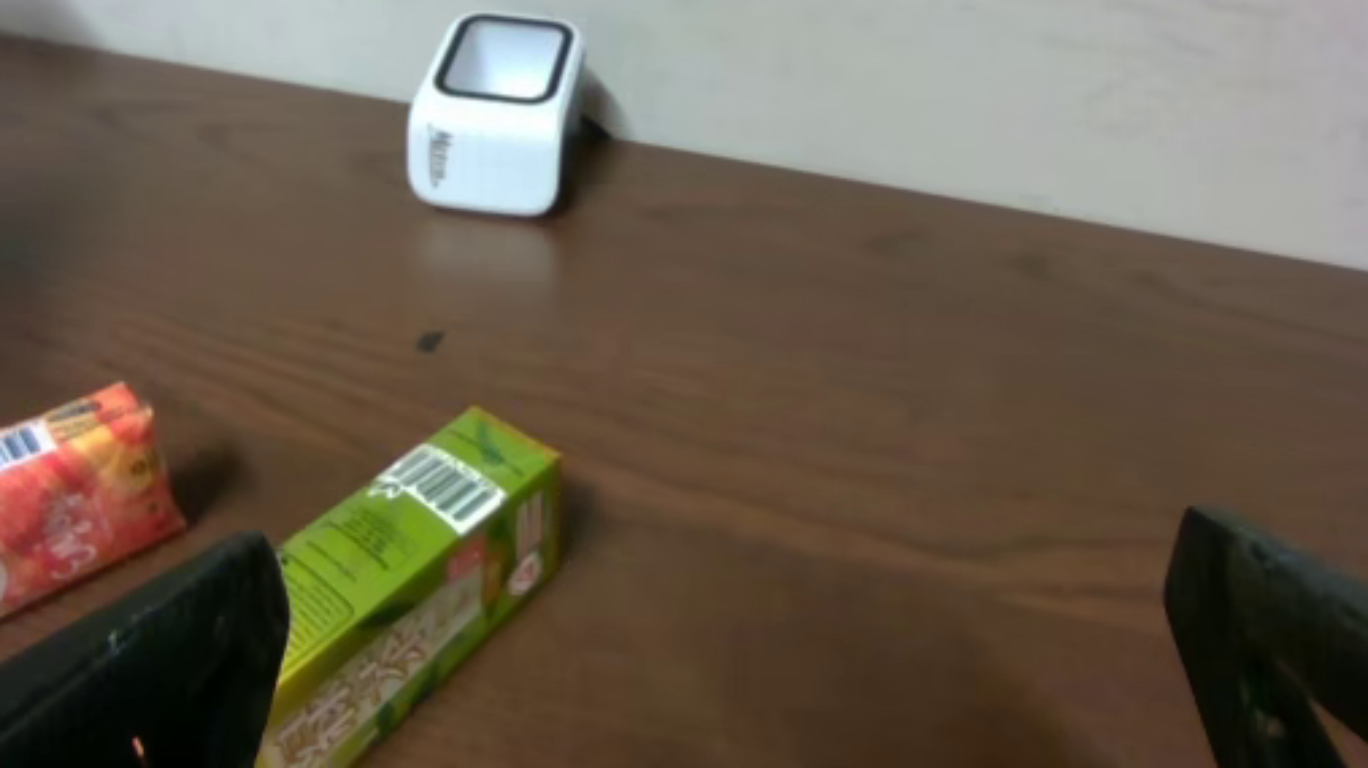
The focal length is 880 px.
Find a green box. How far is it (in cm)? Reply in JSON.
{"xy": [420, 563], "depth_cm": 22.1}
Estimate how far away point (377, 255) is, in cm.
45.8
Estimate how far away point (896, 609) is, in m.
0.295
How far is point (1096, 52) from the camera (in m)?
0.516
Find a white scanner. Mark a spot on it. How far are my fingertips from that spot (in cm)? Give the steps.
Where the fingertips would meet: pixel (706, 600), depth ~ 9.5 cm
White scanner: pixel (496, 96), depth ~ 48.7 cm
Forward = object depth - fingertip depth = 48.7 - 9.5 = 39.2 cm
Right of the fingertips ~ -11.8 cm
Down from the fingertips ~ -13.6 cm
Distance = sqrt(forward**2 + right**2 + down**2) = sqrt(39.2**2 + (-11.8)**2 + (-13.6)**2) = 43.1 cm
